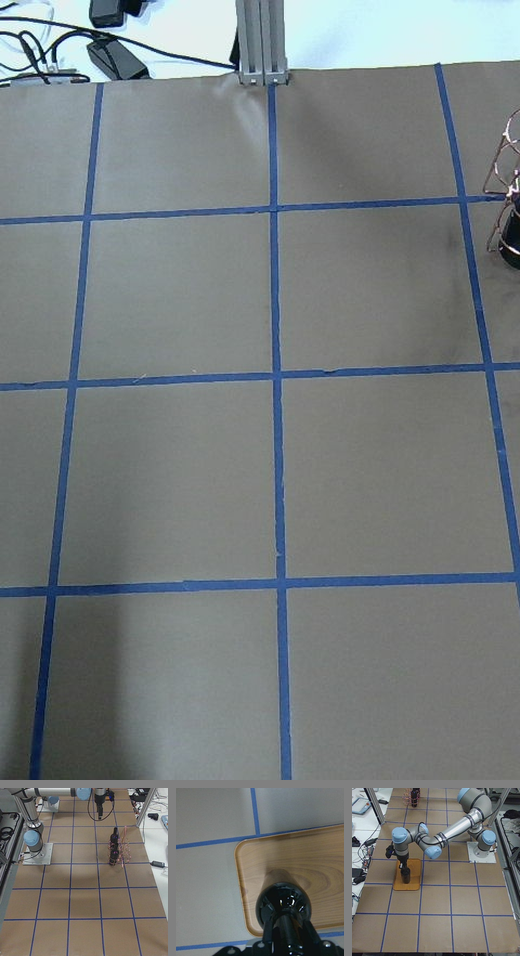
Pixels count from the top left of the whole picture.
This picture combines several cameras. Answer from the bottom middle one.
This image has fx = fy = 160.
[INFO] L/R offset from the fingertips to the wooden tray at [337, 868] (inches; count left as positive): -5.0
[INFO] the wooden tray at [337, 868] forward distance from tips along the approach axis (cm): 20.9
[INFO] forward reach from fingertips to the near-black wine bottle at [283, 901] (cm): 3.1
